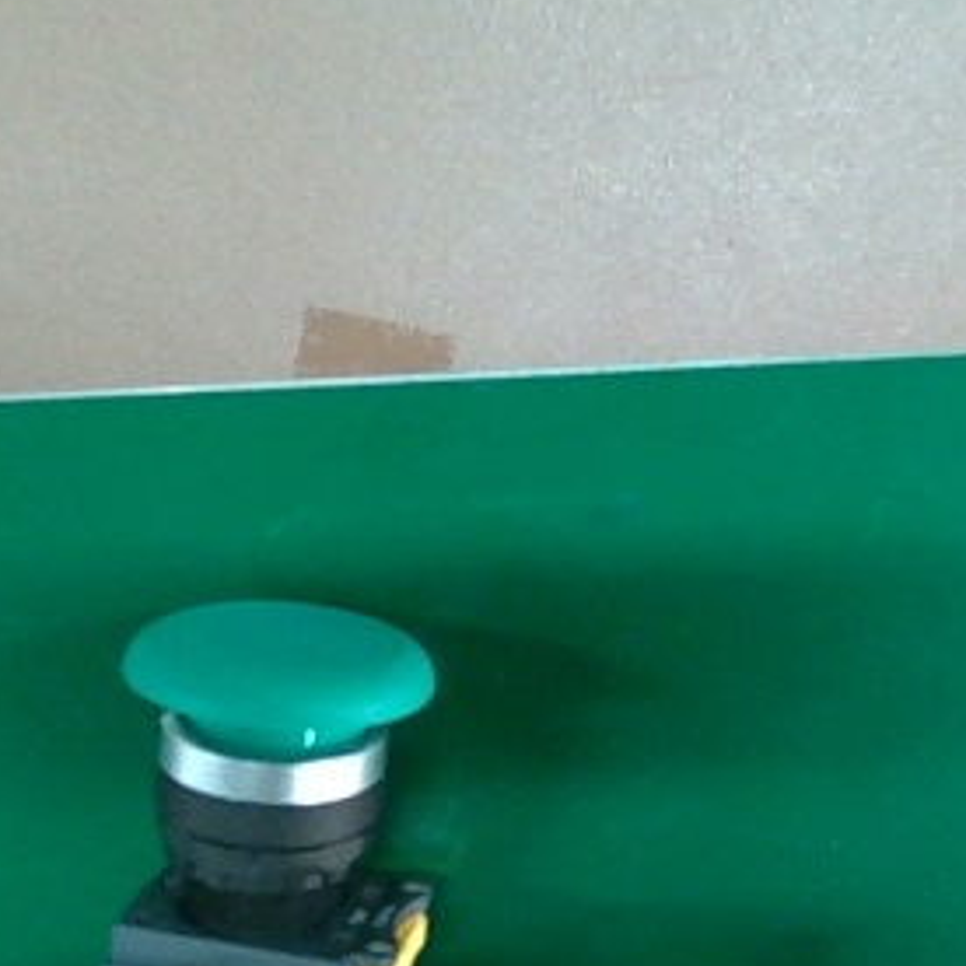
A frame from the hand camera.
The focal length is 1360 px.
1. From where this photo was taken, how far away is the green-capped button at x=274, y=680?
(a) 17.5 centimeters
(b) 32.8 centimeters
a
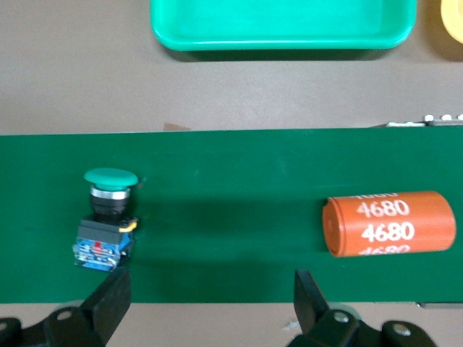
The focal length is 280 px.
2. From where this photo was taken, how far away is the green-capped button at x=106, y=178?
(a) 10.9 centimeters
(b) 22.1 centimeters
b
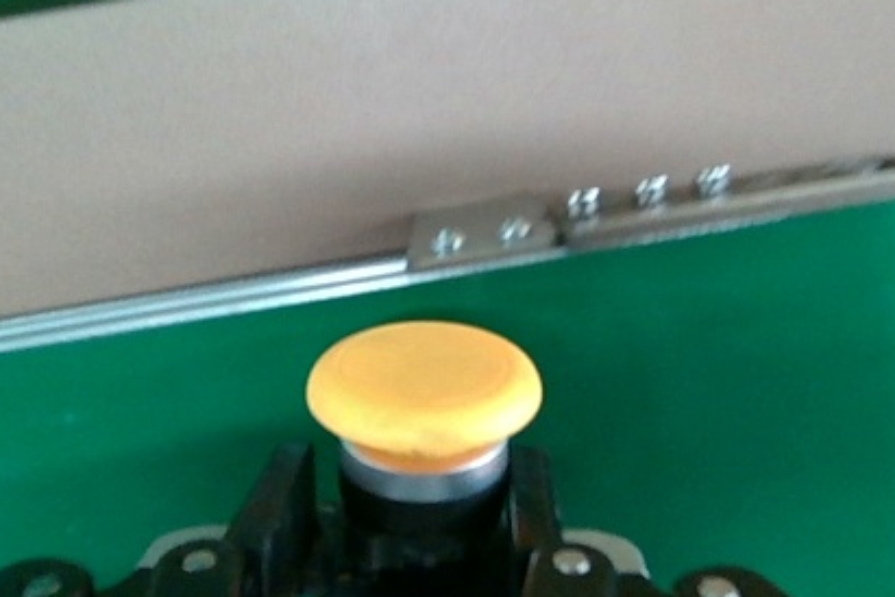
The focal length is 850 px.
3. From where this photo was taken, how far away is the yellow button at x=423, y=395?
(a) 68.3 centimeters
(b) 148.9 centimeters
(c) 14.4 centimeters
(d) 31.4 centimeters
c
